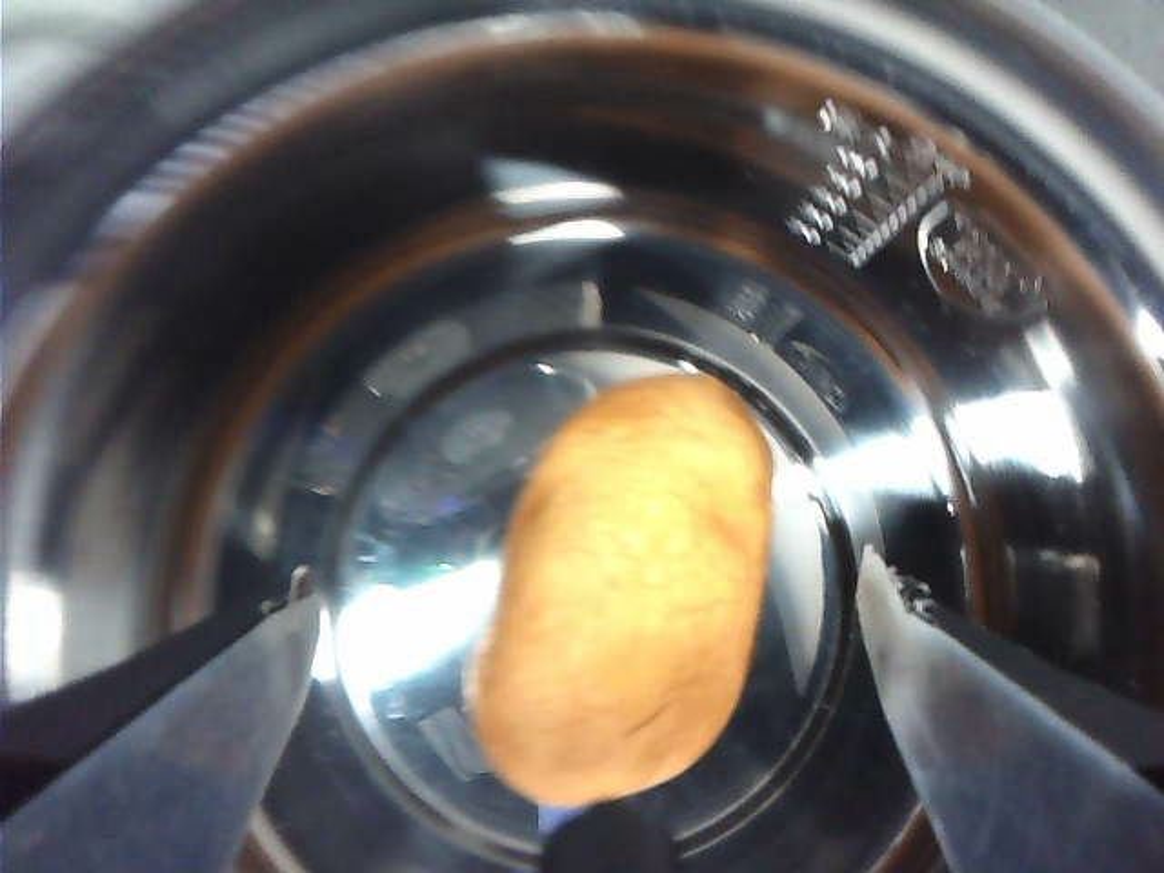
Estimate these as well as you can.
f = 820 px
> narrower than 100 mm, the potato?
Yes.
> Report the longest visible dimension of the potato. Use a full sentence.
A ruler laid along the potato would read about 82 mm.
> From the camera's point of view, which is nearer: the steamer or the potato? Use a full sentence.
Looking at the steamer and the potato, the camera sits closer to the potato.
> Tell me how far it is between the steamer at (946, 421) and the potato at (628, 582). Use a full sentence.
Measured point to point, the steamer and the potato are 85 mm apart.
